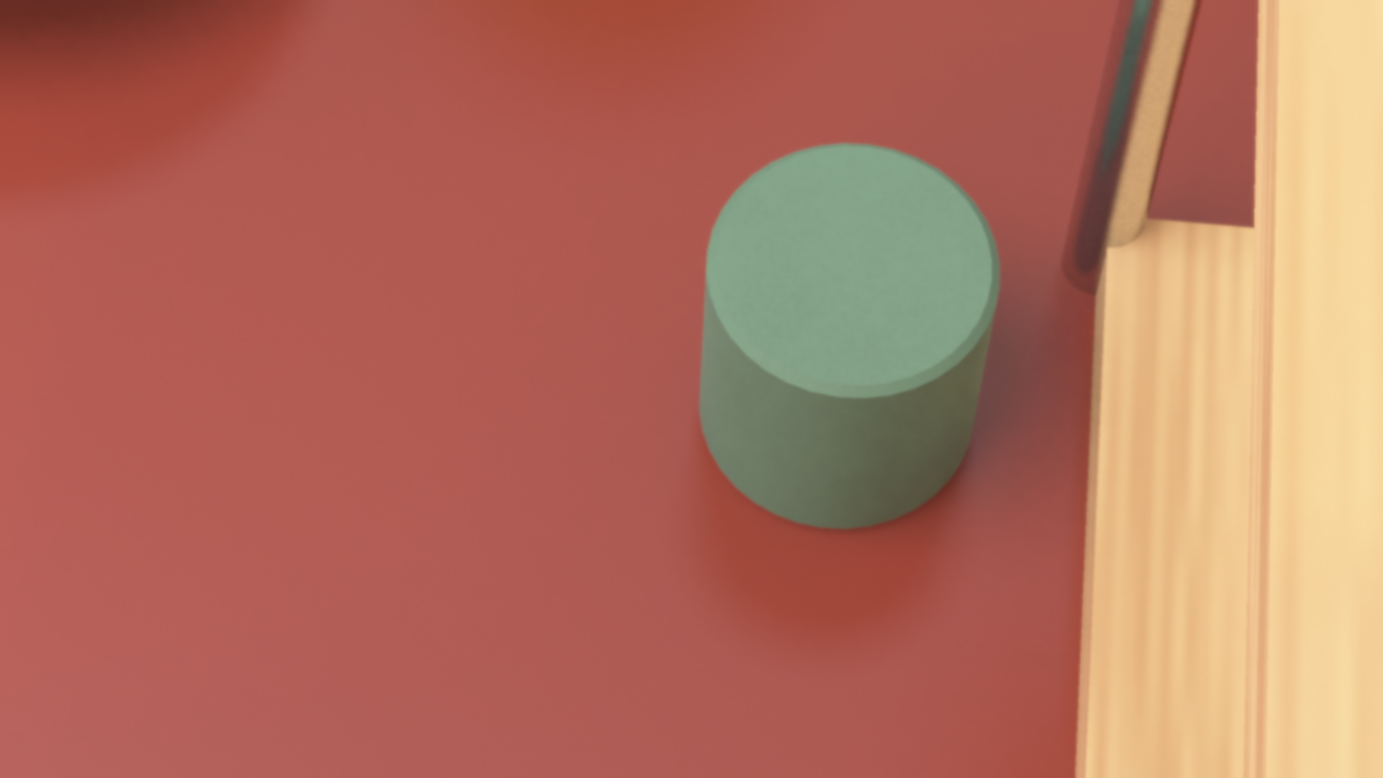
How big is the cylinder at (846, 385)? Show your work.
True size: about 5.4 cm
Opposite edges: (839, 527), (860, 145)
Size in pixels = sqrt((860 - 839)^2 + (527 - 145)^2) = 383 px
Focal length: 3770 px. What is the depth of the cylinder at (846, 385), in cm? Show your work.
Depth = focal length * true size / size in pixels = 3770 * 5.4 / 383 = 53.2 cm
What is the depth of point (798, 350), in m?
0.49
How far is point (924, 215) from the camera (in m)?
0.50
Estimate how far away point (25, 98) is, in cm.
54.9
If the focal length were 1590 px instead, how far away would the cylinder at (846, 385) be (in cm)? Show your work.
Depth = focal length * true size / size in pixels = 1590 * 5.4 / 383 = 22.4 cm
